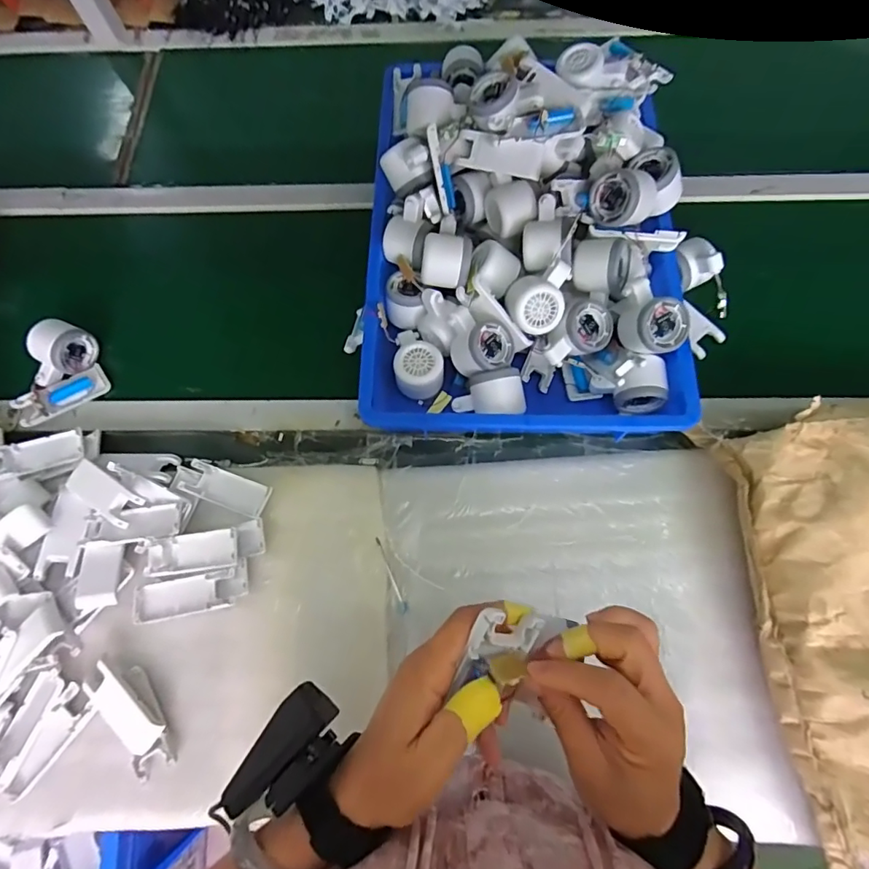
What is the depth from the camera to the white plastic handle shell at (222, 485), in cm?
57.2
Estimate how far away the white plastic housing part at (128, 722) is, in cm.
49.8
